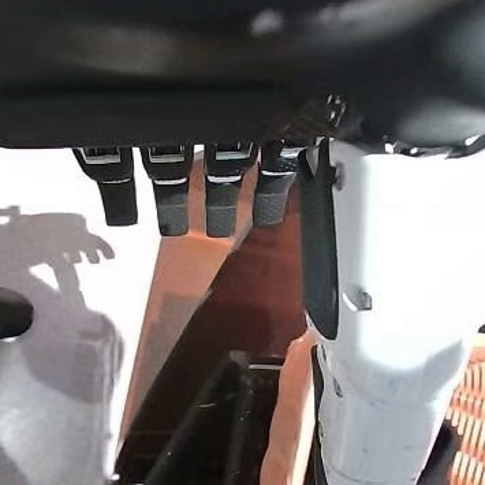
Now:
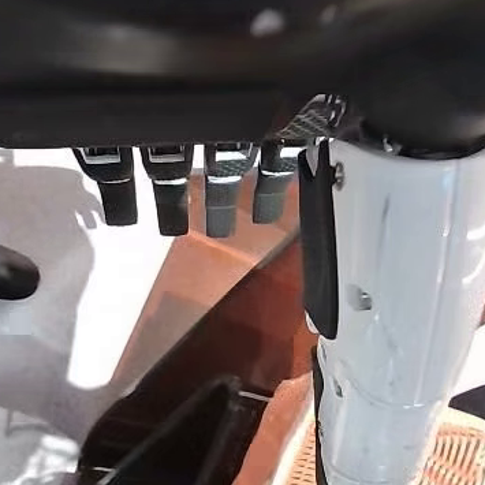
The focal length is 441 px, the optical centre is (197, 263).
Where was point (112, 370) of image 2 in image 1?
[128, 383]
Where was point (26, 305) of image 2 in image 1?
[27, 338]
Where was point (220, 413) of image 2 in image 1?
[235, 390]
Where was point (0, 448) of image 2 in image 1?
out of view
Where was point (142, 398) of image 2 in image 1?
[159, 404]
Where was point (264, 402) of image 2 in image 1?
[276, 371]
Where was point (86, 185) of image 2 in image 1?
[60, 205]
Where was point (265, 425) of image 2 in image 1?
[281, 391]
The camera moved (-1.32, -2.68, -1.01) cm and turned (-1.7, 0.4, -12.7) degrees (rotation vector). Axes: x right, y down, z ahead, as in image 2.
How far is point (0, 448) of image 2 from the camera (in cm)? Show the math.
Match in image 1: out of view, so can't triangulate
Depth ~ 53.5 cm
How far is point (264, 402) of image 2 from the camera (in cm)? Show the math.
Match in image 1: (276, 371)
Lens distortion: small
Without the rotation = (276, 371) rotated by (1.7, -0.4, 12.7) degrees = (248, 371)
Disparity in y = 371 - 402 = -31 px
Pixels from centre = 371 - 263 = 108 px
Depth = (focal length * move down - pixels from centre * move ahead) / disparity = (441 * (-2.68) - 108 * (-1.01)) / (-31) = (-1181.88 - (-109.08)) / (-31) = -1072.8 / (-31) = 34.6 cm
